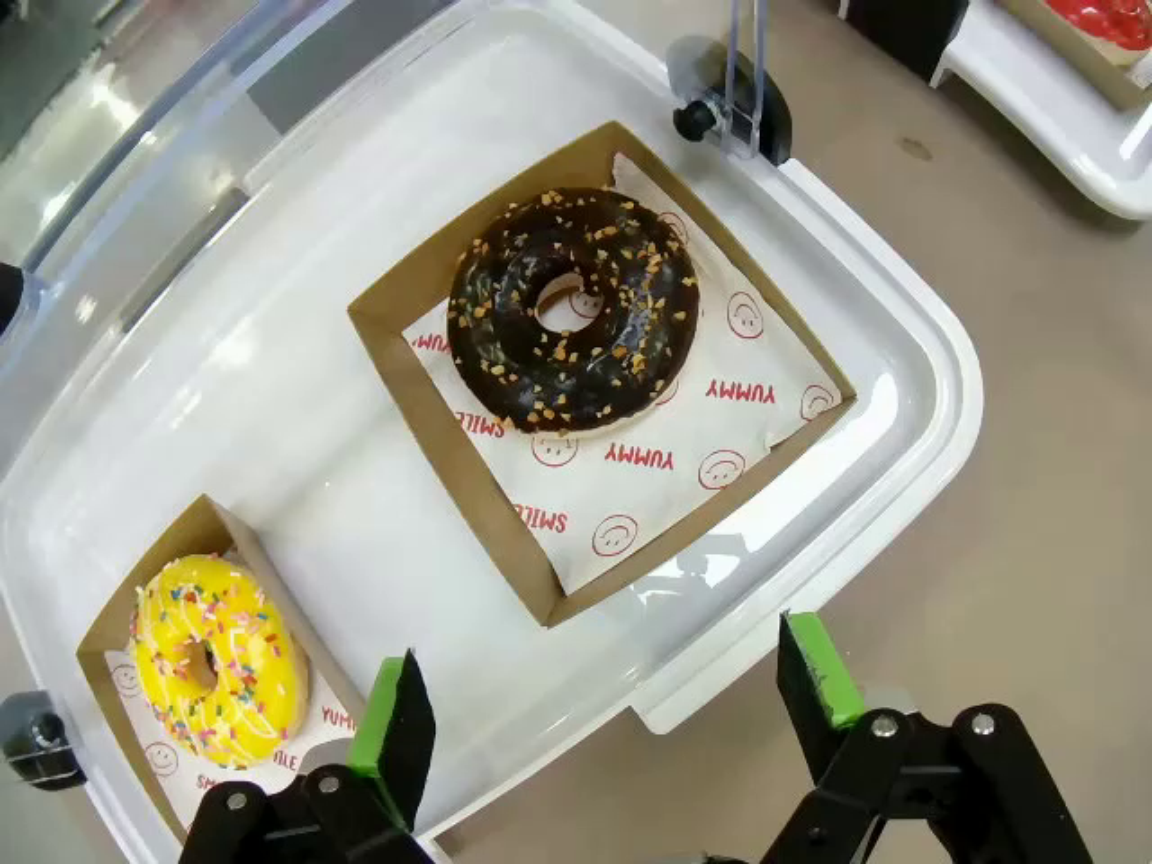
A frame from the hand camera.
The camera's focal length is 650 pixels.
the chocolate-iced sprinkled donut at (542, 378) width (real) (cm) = 9.1
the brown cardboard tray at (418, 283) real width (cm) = 13.5
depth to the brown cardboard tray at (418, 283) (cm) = 24.7
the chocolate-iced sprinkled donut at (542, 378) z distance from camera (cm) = 21.9
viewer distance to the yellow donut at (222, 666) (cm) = 22.2
